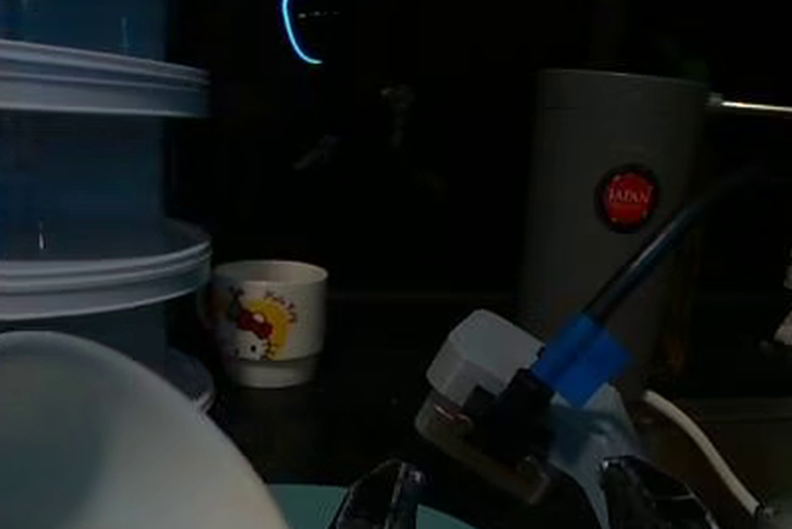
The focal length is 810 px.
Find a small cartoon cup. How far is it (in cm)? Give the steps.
Pixel: (266, 306)
Opposite edges: (210, 323), (323, 323)
Size in pixels = 323 − 210 = 113 px
True size ≈ 8.1 cm
Depth = focal length × true size / size in pixels = 810 × 8.1 / 113 = 58.1 cm
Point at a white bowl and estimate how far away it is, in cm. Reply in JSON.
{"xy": [68, 488], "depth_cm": 27.2}
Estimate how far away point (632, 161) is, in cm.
57.1
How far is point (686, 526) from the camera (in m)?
0.089
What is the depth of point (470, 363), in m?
0.204
